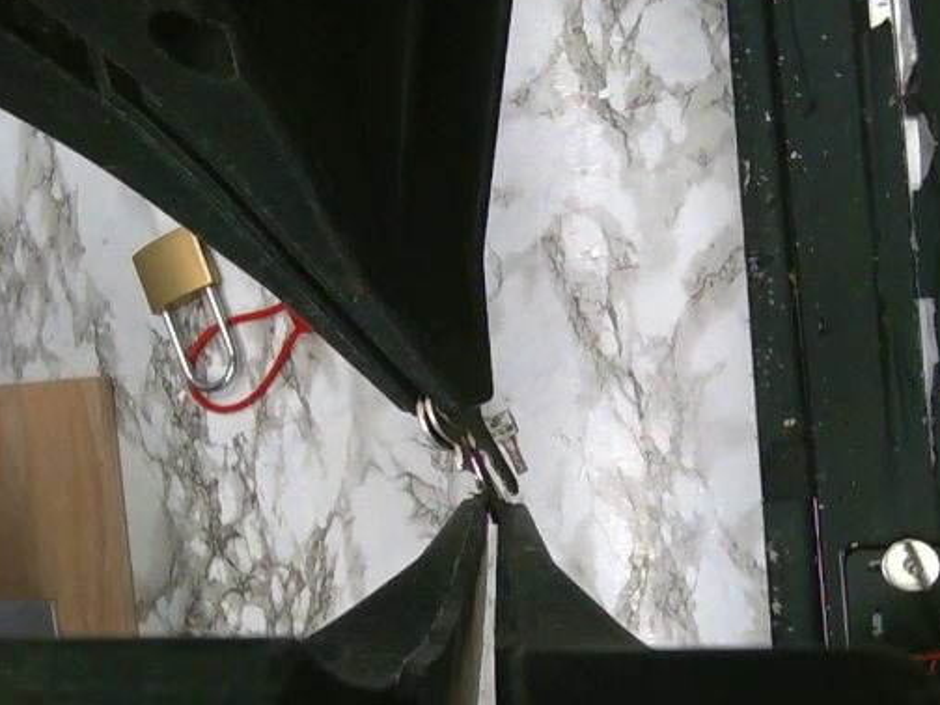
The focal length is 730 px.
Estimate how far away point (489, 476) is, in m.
0.150
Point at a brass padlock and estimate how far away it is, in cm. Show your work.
Position in the image: (174, 267)
Endpoints: (162, 236), (220, 386)
Span in pixels = sqrt((220 - 162)^2 + (386 - 236)^2) = 161 px
Real span: about 11.0 cm
Distance from the camera = focal length * real span / span in pixels = 730 * 11.0 / 161 = 49.9 cm
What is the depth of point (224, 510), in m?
0.531
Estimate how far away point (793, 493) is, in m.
0.428
